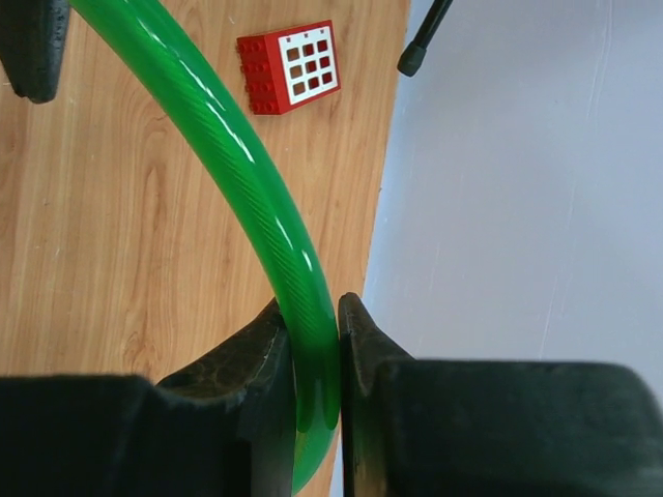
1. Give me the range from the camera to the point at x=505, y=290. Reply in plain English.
The depth of the point at x=505, y=290 is 54.1 cm.
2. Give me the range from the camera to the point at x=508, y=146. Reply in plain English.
The depth of the point at x=508, y=146 is 54.3 cm.
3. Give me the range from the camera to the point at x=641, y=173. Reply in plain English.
The depth of the point at x=641, y=173 is 46.9 cm.
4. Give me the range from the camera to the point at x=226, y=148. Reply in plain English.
The depth of the point at x=226, y=148 is 8.0 cm.
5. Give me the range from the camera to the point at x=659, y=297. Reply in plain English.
The depth of the point at x=659, y=297 is 45.9 cm.
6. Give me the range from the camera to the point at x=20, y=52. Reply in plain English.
The depth of the point at x=20, y=52 is 11.3 cm.
